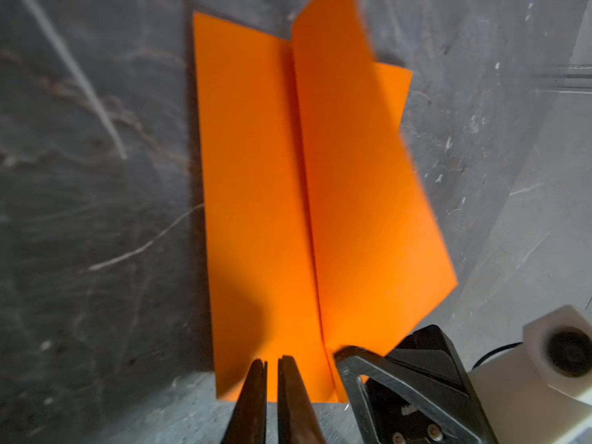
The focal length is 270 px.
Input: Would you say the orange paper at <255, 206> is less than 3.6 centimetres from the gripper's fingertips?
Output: No
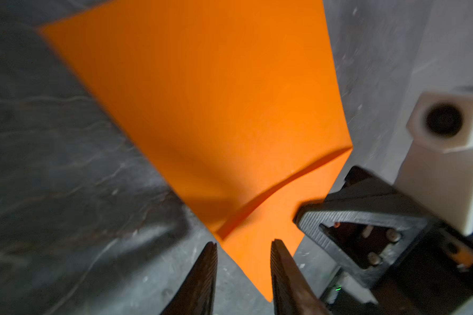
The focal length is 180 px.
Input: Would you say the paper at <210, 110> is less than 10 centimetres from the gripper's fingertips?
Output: Yes
